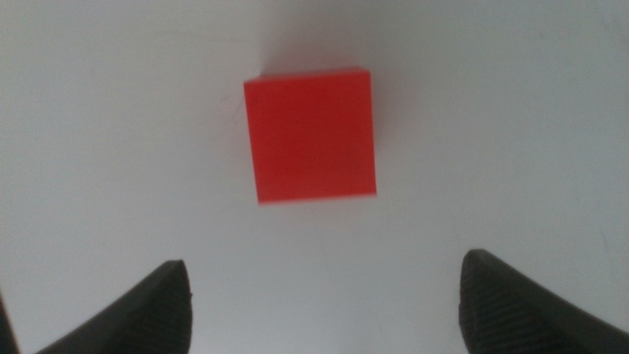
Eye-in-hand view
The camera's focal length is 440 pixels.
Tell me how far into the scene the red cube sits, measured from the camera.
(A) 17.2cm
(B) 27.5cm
A
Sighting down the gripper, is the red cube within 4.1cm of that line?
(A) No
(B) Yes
B
